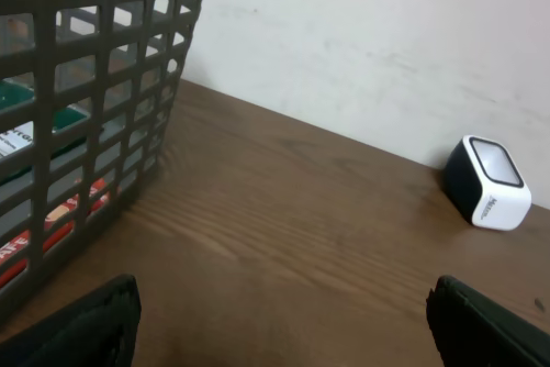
the scanner span across (centimetres): 13.9
